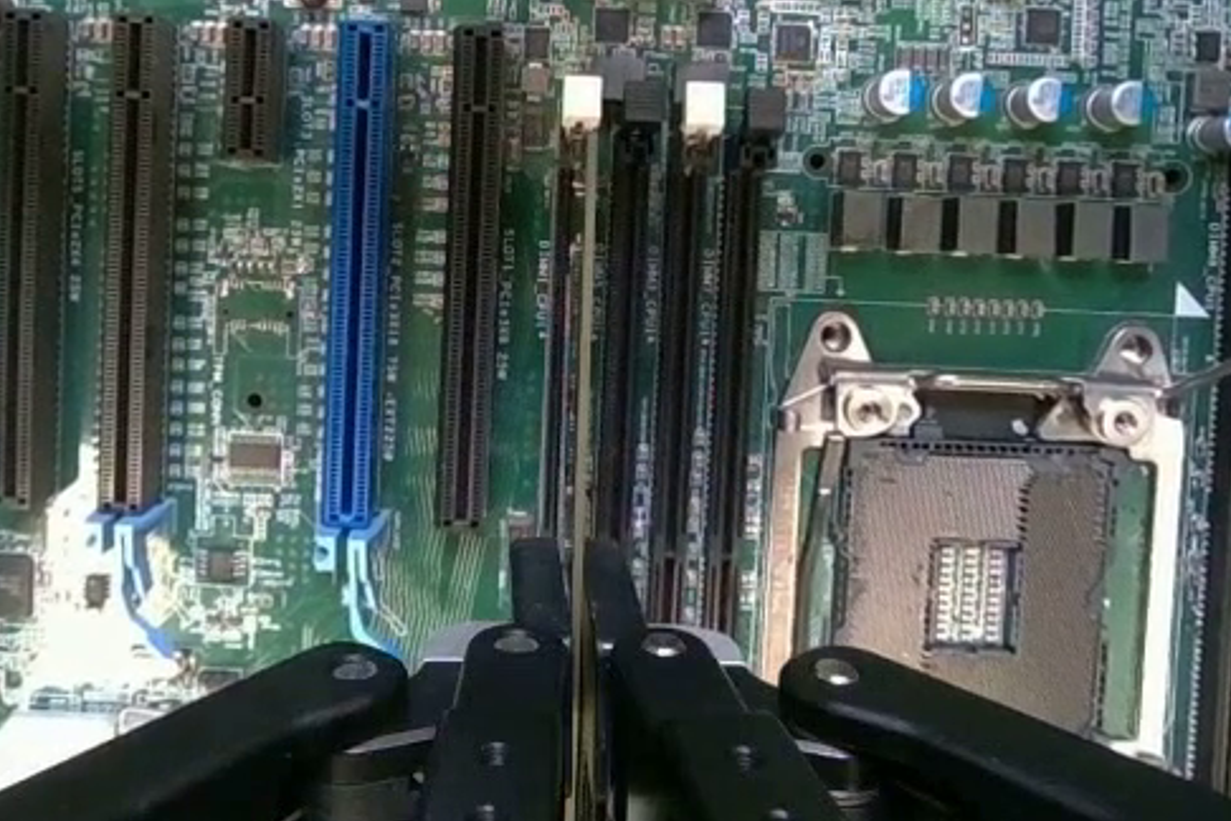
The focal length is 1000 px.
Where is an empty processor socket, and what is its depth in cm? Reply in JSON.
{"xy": [976, 584], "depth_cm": 18.4}
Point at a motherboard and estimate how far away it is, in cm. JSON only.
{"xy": [269, 383], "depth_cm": 18.8}
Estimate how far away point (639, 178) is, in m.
0.180
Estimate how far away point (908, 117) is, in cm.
18.4
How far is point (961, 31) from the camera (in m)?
0.183
